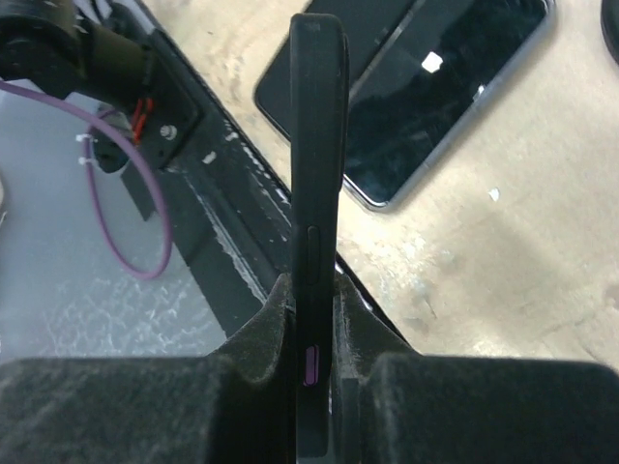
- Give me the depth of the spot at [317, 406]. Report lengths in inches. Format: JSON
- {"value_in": 4.4}
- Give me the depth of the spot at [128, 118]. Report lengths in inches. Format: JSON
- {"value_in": 16.4}
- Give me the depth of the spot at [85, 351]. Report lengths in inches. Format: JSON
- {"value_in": 17.2}
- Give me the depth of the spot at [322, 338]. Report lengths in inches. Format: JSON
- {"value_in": 3.5}
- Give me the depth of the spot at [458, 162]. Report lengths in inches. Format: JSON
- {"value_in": 9.6}
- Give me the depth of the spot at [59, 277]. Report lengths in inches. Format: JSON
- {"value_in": 18.9}
